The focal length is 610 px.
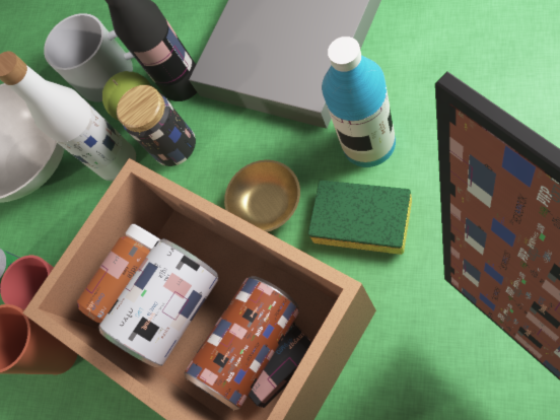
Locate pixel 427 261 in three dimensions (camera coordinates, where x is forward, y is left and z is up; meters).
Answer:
(0.682, -0.164, -0.057)

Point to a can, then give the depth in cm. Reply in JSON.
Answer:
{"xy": [242, 342], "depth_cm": 59.4}

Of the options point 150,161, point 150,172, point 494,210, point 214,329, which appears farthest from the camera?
point 150,161

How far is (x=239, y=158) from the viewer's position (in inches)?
31.18

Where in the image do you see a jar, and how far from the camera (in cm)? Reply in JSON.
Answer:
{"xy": [155, 125], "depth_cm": 72.8}

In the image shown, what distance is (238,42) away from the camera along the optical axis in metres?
0.808

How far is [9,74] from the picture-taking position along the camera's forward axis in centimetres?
62.9

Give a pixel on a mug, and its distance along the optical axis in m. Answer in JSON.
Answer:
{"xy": [78, 47], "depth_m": 0.891}

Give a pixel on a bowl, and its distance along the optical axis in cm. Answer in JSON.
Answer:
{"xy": [263, 194], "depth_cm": 76.0}

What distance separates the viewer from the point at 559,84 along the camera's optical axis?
2.351ft

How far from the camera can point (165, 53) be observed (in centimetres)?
76.1

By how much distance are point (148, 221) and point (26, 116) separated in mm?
290

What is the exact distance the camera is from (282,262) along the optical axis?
25.52 inches

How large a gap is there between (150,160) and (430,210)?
0.374 m

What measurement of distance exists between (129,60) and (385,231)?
46.1cm

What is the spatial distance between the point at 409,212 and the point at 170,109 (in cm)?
30.9

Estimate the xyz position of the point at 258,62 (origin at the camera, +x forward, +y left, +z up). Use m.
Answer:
(0.788, 0.028, 0.189)

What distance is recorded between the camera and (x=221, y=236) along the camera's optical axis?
0.755 m

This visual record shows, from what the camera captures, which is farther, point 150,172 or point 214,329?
point 150,172

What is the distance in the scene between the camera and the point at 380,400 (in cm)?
64.1

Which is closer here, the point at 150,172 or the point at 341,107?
the point at 341,107
